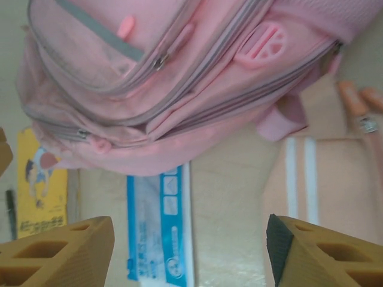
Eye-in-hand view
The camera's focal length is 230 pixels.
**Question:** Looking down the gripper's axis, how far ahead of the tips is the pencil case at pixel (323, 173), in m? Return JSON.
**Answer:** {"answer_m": 0.078}

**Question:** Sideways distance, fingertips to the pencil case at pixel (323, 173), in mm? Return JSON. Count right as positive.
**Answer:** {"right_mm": 97}

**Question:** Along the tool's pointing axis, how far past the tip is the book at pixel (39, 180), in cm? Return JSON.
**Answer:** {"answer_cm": 21.8}

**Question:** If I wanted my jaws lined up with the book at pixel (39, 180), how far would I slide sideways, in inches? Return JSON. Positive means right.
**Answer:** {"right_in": -9.1}

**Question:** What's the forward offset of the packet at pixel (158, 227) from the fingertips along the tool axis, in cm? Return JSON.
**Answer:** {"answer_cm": 11.5}

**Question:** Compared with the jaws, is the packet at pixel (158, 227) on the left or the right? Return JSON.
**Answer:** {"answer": "left"}

